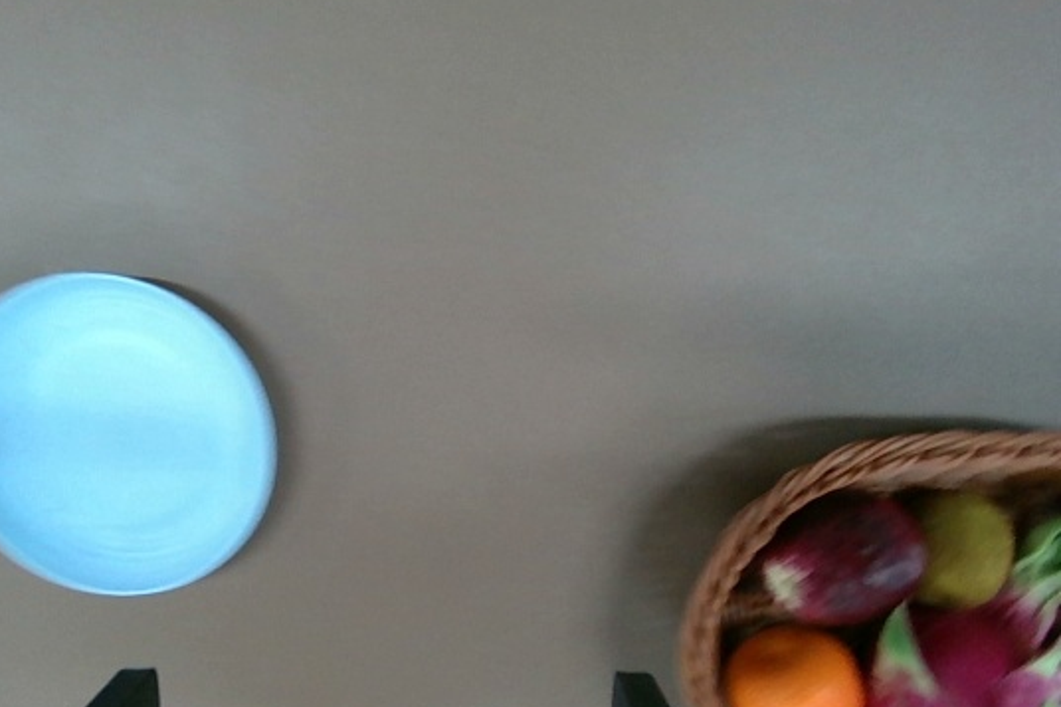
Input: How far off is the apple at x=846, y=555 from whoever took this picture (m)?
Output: About 0.401 m from the camera.
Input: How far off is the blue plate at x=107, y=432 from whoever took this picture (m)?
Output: About 0.470 m from the camera.
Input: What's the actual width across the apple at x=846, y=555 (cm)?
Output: I'd estimate 8.1 cm.
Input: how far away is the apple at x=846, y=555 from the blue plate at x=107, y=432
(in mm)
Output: I get 428 mm.
